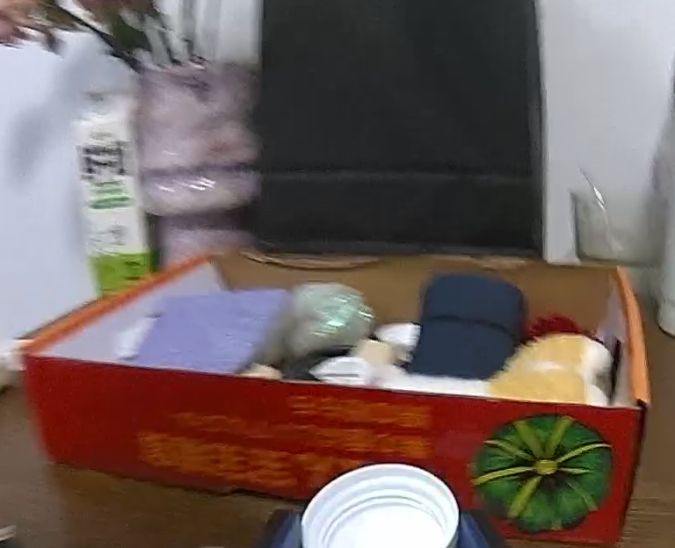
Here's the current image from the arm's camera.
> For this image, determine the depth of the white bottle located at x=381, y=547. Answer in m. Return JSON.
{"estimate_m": 0.127}
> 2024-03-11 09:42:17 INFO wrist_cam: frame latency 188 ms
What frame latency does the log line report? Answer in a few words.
188 ms
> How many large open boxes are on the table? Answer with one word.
One
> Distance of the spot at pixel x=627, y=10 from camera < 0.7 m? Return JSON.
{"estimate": true}
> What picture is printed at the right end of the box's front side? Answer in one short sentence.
It is a round green shape with yellowish lines spreading out from its center.
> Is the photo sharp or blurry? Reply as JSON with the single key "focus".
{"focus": "blurry"}
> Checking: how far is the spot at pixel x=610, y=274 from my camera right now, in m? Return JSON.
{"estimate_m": 0.430}
